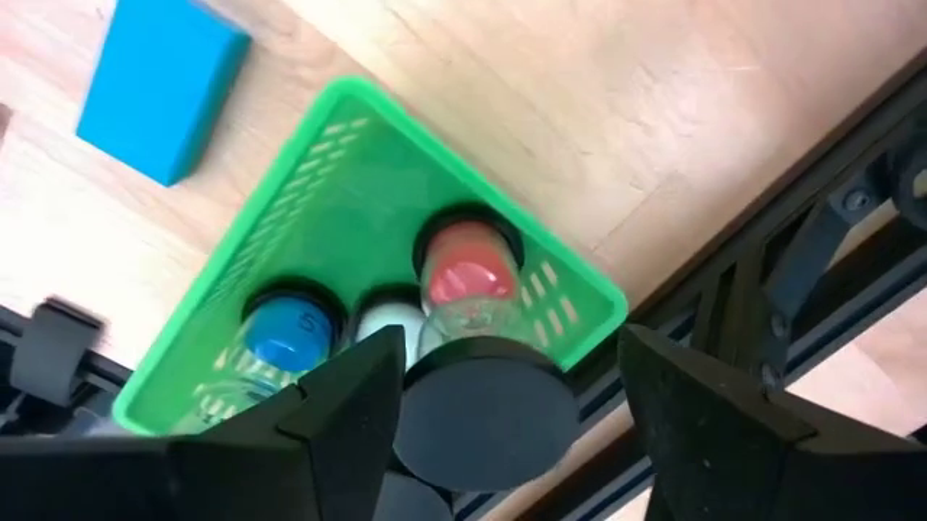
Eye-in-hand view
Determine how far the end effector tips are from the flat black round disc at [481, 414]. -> 1.7 centimeters
